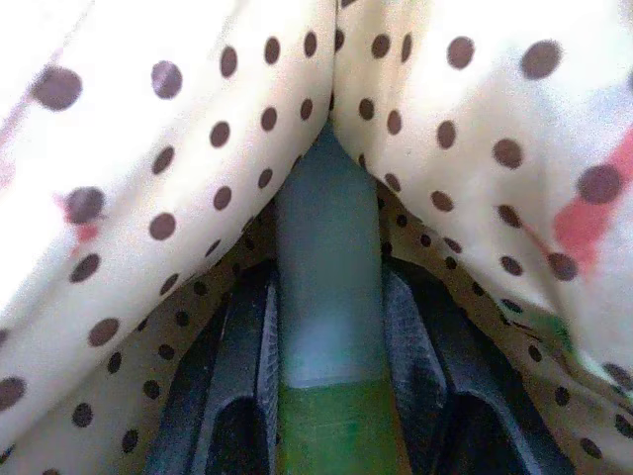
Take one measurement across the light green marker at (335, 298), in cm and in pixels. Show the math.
Real span: about 2.3 cm
Edges: (279, 300), (381, 298)
Span in the image = sqrt((381 - 279)^2 + (300 - 298)^2) = 102 px
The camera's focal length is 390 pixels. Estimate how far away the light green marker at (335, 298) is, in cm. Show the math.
Distance from the camera = focal length * real span / span in the image = 390 * 2.3 / 102 = 8.8 cm
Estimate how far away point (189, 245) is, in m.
0.065
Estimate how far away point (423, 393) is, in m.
0.066
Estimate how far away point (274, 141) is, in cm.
6.7
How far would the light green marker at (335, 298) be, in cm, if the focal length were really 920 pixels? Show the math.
Distance from the camera = focal length * real span / span in the image = 920 * 2.3 / 102 = 20.7 cm
